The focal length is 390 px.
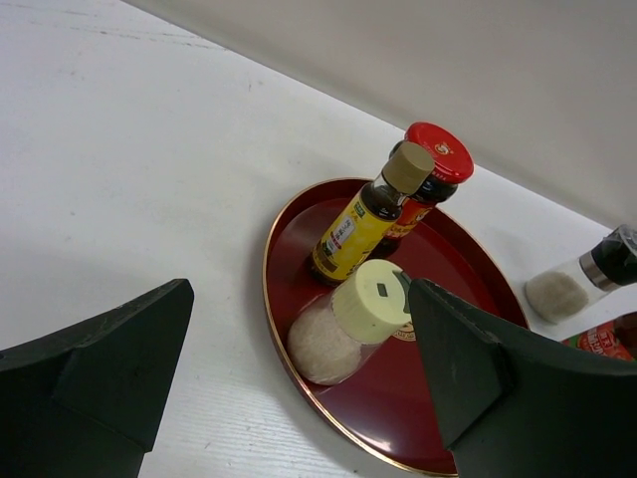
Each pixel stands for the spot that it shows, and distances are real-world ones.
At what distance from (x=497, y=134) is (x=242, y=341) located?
54.6 cm

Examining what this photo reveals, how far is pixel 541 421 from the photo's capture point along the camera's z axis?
64 mm

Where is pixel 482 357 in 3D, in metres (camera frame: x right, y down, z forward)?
(0.038, 0.025, 0.086)

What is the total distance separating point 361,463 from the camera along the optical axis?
11.39 inches

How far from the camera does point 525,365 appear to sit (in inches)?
2.72

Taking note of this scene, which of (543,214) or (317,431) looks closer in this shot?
(317,431)

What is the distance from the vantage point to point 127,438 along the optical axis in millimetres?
100

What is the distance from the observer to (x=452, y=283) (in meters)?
0.44

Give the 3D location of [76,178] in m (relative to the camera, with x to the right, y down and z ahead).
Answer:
(-0.199, -0.056, 0.326)

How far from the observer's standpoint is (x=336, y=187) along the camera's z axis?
0.43m

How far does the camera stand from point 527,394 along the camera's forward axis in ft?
0.22

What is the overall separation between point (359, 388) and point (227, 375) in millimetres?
109

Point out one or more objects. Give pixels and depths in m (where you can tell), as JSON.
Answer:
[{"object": "tan-capped bottle", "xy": [363, 224], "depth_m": 0.299}, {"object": "cream-capped jar", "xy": [343, 323], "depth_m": 0.248}, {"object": "red-capped jar", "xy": [437, 164]}]

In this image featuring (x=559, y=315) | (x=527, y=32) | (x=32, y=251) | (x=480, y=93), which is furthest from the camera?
(x=480, y=93)

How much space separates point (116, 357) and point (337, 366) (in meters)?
0.21

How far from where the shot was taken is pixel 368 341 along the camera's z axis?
25.0 centimetres

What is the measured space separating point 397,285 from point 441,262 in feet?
0.73

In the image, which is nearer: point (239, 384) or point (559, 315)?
point (239, 384)
